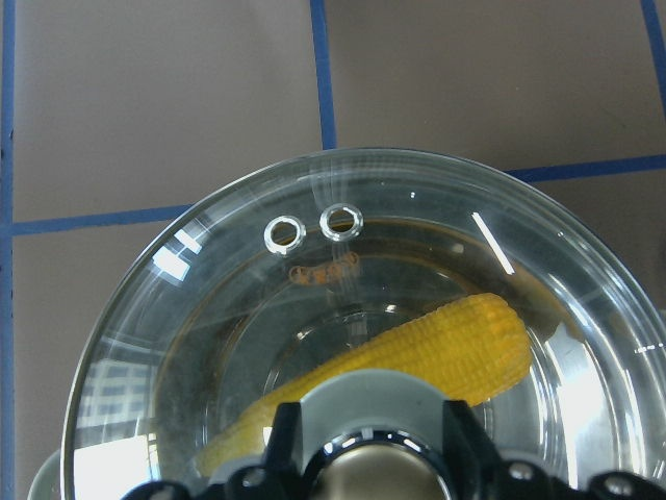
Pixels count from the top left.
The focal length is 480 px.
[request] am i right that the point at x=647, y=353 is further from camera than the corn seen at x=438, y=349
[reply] no
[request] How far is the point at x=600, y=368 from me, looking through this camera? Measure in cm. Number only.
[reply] 20.4
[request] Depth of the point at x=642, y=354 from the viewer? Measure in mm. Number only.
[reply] 189
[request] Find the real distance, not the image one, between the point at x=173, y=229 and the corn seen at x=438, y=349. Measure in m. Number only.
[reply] 0.135
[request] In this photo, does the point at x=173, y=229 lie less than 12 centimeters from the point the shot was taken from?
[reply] no
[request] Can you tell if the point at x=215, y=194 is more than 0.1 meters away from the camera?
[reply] yes
